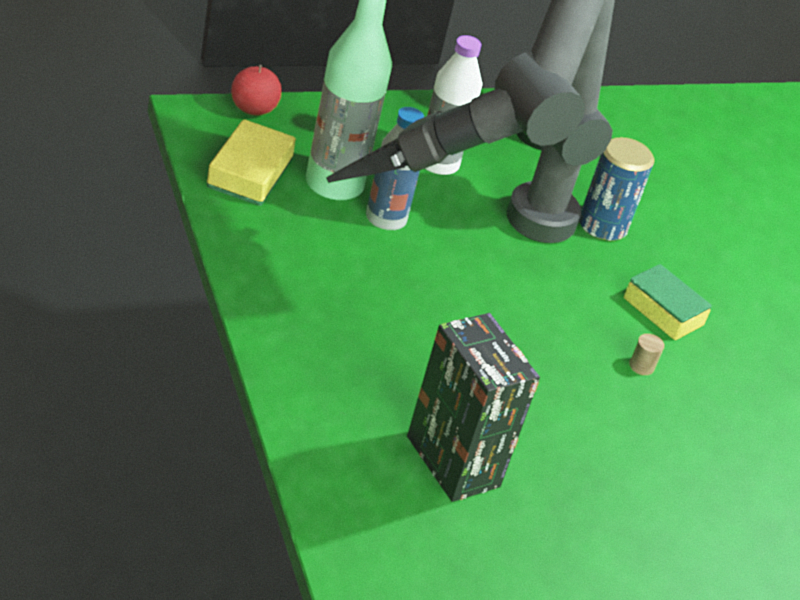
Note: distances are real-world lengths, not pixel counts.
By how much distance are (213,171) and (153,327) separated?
3.519 ft

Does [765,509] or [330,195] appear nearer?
[765,509]

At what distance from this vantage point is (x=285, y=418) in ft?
5.284

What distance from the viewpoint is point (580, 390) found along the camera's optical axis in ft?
5.685

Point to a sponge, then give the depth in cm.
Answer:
(251,162), 187.2 cm

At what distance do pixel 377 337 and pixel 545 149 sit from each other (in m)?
0.336

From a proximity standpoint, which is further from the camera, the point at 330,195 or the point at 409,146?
the point at 330,195

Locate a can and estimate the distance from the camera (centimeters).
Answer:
(616,189), 189.5 centimeters

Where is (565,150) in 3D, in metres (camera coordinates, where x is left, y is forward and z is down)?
(-0.199, 1.823, -0.180)

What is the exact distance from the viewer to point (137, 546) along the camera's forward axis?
8.177ft

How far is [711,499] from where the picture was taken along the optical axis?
1644 millimetres

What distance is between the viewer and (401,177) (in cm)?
183.0

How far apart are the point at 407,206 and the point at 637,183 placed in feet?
0.950

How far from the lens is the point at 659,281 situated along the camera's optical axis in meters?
1.857

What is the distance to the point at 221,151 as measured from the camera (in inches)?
73.88

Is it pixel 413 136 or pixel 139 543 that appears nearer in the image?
pixel 413 136

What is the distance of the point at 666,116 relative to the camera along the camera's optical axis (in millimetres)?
2204

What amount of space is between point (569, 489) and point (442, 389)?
0.193 metres

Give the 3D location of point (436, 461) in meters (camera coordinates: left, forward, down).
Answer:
(-0.038, 1.577, 0.168)
